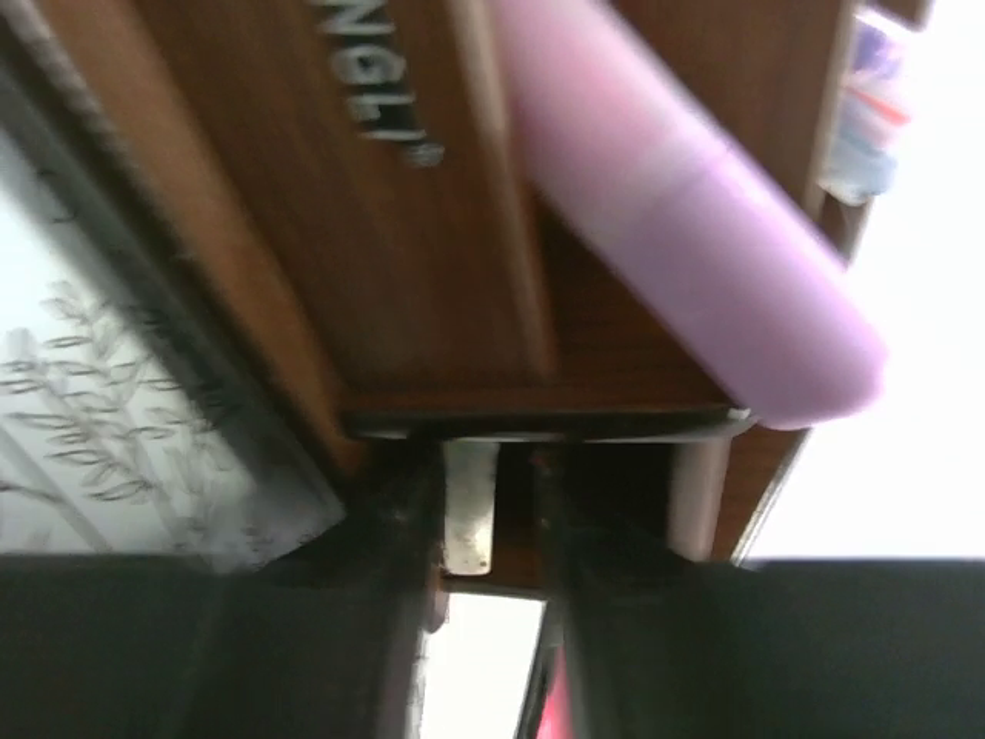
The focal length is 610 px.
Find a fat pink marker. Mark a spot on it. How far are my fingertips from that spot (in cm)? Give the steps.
Where the fingertips would meet: pixel (487, 454), depth ≈ 14.9 cm
Fat pink marker: pixel (637, 168), depth ≈ 7.4 cm
Ahead = object depth − fingertip depth = 7.4 − 14.9 = -7.5 cm
Right of the fingertips ≈ 1.9 cm
Down from the fingertips ≈ -4.5 cm
Distance = √(ahead² + right² + down²) = √((-7.5)² + 1.9² + (-4.5)²) = 9.0 cm
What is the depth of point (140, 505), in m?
0.090
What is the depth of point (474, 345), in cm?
9.5
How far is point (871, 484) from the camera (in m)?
0.446
